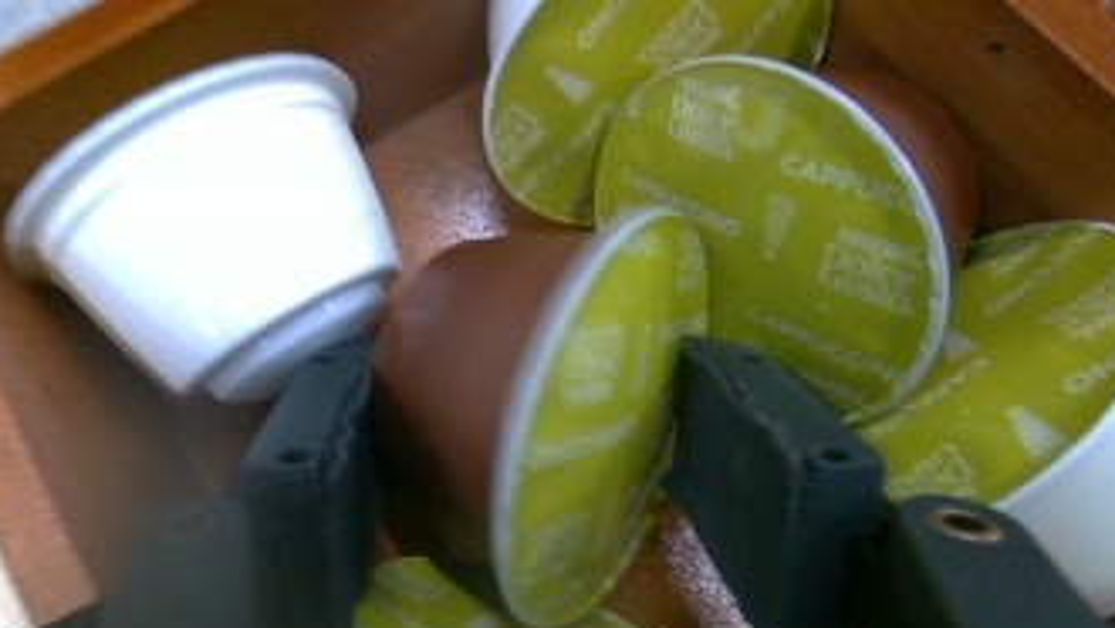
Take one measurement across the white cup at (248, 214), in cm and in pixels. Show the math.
Actual size ≈ 4.1 cm
Endpoints: (95, 319), (353, 144)
Size in pixels = √((353 − 95)² + (319 − 144)²) = 312 px
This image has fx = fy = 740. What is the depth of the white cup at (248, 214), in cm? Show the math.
Depth = focal length × actual size / size in pixels = 740 × 4.1 / 312 = 9.7 cm
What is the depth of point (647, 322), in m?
0.08
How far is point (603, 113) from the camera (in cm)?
10.9
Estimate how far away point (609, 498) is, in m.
0.08
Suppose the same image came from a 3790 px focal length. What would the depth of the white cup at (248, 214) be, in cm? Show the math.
Depth = focal length × actual size / size in pixels = 3790 × 4.1 / 312 = 49.8 cm
